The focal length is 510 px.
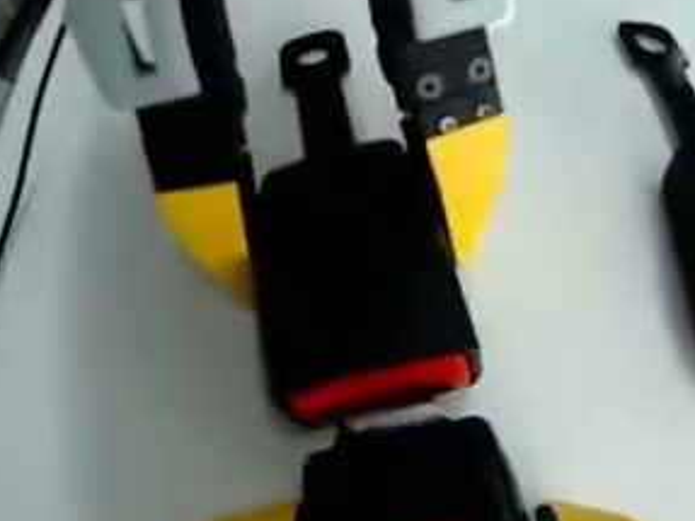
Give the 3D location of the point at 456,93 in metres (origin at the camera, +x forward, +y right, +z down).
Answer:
(0.110, 0.024, -0.038)

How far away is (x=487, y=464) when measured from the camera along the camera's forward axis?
0.105 meters

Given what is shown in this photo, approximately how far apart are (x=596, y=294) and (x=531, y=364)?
31mm

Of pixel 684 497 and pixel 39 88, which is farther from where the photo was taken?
pixel 39 88

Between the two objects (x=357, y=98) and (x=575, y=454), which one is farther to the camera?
(x=357, y=98)

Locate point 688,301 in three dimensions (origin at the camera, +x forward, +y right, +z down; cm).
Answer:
(13.4, 10.6, 1.2)

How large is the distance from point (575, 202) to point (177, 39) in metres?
0.128

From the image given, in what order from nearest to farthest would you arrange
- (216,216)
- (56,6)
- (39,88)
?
(216,216)
(39,88)
(56,6)

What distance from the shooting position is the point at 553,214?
0.154 metres

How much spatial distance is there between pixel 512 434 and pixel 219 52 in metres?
0.121

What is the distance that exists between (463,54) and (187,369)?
118mm

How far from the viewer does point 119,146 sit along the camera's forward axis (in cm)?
20.0

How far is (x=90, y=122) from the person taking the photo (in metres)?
0.212

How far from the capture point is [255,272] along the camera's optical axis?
0.436 feet

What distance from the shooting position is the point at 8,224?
0.634ft

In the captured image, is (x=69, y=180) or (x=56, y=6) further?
(x=56, y=6)

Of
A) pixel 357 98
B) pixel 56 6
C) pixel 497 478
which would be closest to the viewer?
pixel 497 478

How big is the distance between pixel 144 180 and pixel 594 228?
0.539ft

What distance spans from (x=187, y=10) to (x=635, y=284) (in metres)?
0.143

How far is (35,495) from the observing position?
0.140 metres

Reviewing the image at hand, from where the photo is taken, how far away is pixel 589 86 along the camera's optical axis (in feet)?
0.580

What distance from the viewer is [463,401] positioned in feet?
0.439

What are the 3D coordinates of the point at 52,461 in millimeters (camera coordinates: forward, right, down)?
(145, -103, 66)
